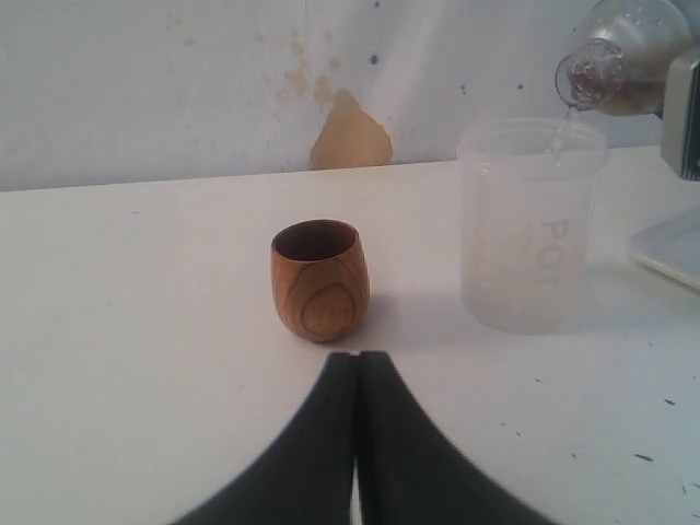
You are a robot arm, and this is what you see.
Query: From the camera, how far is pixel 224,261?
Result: 52.4 centimetres.
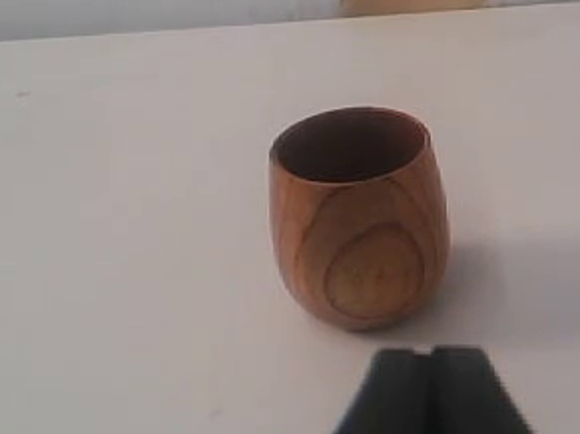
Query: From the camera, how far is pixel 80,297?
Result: 46.2 centimetres.
